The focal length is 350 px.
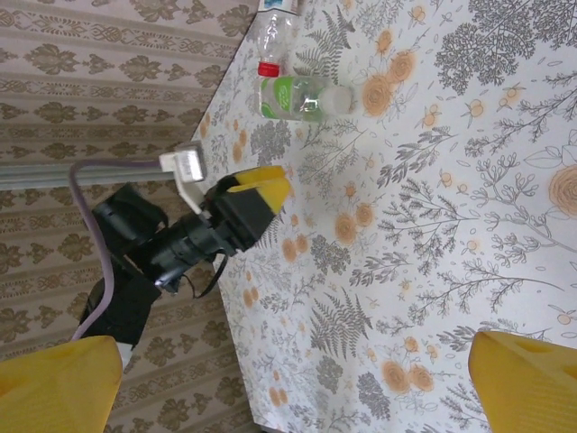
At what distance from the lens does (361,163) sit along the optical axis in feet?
1.428

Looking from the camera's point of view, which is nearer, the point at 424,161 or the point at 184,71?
the point at 424,161

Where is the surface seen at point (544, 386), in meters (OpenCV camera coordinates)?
(0.049, 0.033, 0.068)

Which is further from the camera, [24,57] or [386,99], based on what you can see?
[24,57]

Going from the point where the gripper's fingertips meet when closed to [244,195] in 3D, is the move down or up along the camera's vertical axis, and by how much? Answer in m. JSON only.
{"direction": "up", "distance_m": 0.057}

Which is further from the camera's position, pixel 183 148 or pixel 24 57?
pixel 24 57

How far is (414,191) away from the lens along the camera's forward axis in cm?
37.7

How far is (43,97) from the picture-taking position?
62.6 cm

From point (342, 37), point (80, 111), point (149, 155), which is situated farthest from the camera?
point (149, 155)

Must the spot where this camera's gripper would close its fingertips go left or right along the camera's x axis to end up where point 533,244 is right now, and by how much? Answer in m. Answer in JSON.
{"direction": "right", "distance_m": 0.199}

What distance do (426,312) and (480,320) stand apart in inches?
2.33

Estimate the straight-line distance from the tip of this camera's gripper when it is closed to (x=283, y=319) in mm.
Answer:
567

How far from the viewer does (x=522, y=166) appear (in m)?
0.287

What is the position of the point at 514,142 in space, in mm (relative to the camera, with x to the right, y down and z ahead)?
(186, -61, 290)

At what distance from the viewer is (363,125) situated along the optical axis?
1.388ft

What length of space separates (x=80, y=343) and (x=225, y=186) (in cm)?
35.7

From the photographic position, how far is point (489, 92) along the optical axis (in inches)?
11.86

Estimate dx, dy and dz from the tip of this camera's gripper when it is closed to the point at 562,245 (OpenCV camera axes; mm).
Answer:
(211, -12, 179)

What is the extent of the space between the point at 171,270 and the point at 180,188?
0.097 metres

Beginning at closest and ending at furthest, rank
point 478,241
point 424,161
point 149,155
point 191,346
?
point 478,241, point 424,161, point 191,346, point 149,155

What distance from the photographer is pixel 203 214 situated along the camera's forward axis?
1.254ft

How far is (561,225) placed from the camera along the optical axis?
10.66 inches

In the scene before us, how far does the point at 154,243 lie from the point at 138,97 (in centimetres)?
42.5

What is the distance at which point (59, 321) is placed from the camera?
0.747 metres

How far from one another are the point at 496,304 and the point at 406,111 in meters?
0.210

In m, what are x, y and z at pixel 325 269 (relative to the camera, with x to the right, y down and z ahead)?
(0.050, 0.078, 0.520)

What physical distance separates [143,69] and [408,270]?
56.9cm
